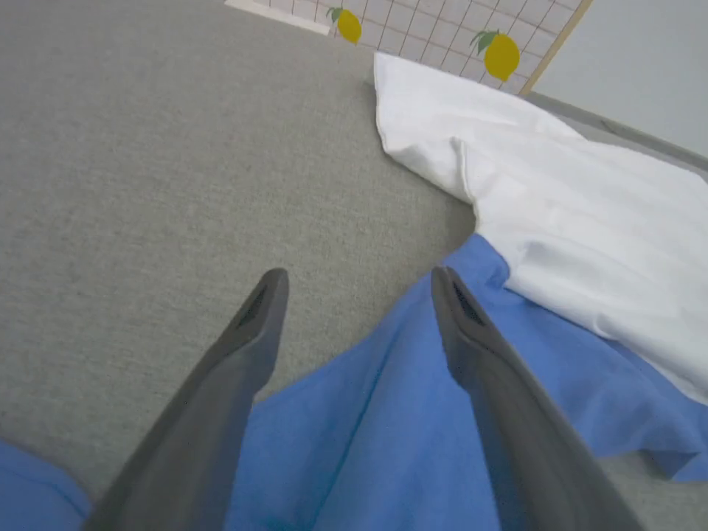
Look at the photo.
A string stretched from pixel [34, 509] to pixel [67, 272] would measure 9.2 cm.
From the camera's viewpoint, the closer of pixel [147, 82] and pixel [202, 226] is pixel [202, 226].
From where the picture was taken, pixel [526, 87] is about 82.3 cm away.
